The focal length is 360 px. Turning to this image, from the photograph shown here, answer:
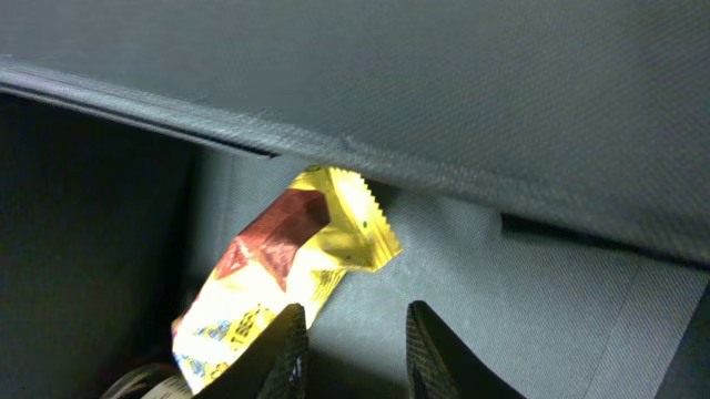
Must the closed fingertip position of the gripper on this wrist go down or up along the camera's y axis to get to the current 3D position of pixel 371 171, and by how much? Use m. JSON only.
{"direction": "up", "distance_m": 0.039}

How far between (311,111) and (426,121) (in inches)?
0.79

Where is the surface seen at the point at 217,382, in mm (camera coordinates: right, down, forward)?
(-22, 31, 60)

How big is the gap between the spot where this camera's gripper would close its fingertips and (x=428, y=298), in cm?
5.5

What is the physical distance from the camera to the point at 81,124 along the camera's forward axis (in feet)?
0.340

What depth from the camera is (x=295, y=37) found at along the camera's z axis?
69 millimetres

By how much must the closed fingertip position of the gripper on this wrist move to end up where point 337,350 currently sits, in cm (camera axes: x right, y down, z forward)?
(-0.6, 3.1, 5.9)

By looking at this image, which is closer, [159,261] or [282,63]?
[282,63]

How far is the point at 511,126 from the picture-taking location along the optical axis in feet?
0.187

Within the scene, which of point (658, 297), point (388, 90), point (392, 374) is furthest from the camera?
point (392, 374)

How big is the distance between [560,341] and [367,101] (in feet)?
0.393

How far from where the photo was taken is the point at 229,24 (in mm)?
72

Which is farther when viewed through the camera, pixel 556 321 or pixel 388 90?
pixel 556 321

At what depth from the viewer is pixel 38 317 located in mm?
106

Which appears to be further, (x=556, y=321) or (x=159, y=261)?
(x=159, y=261)

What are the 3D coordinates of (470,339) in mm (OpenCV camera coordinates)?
(46, 55, 138)

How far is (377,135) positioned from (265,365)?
46mm

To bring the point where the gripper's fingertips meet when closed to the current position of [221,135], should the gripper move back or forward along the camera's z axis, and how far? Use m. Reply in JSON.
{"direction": "back", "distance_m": 0.028}

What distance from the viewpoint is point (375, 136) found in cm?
6.0

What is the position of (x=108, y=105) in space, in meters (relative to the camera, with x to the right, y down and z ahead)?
(-0.049, -0.019, 0.072)

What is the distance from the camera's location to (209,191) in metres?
0.160

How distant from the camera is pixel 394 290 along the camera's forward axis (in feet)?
0.471

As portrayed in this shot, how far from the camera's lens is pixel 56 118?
0.096 m

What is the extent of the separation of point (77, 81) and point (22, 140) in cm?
3.3

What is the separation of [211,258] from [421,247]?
96 millimetres

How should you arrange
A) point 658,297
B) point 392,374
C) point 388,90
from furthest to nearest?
point 392,374
point 658,297
point 388,90

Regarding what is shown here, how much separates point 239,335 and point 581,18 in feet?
0.441
